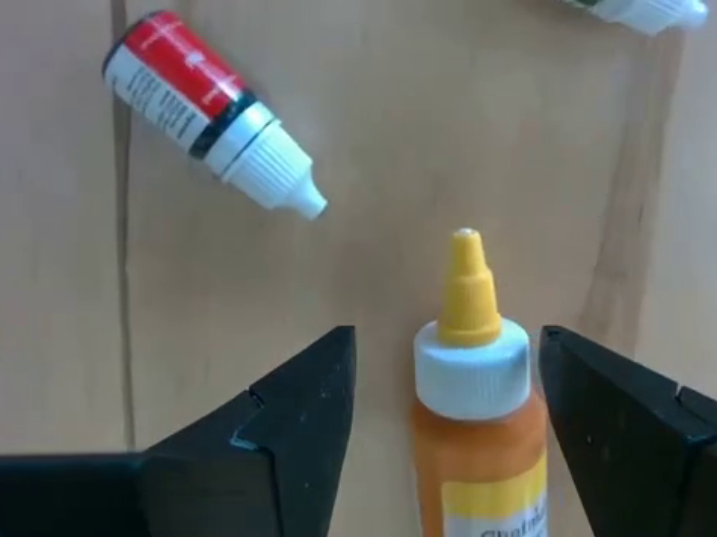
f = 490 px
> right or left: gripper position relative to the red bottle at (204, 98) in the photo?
Right
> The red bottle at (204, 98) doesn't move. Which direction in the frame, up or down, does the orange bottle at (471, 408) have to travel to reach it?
Up
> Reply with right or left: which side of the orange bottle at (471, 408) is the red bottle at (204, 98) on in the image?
Left
